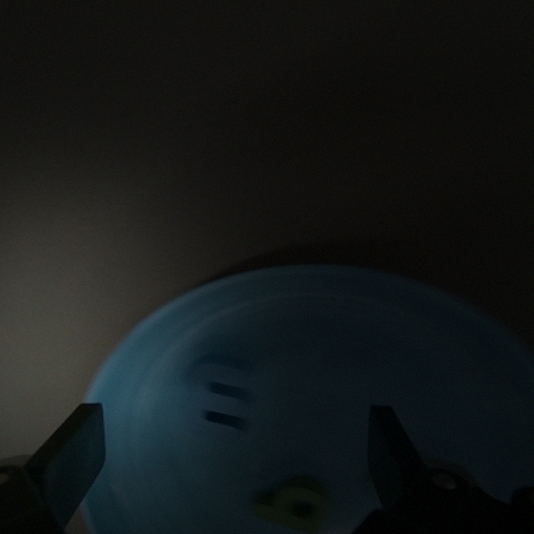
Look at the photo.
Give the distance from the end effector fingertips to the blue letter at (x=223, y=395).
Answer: 2.5 centimetres
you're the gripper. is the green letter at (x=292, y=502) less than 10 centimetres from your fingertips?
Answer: yep
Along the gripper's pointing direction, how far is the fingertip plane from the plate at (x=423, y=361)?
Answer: 1.7 centimetres
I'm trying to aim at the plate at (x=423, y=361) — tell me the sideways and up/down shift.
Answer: 7.4 centimetres right; 2.0 centimetres up
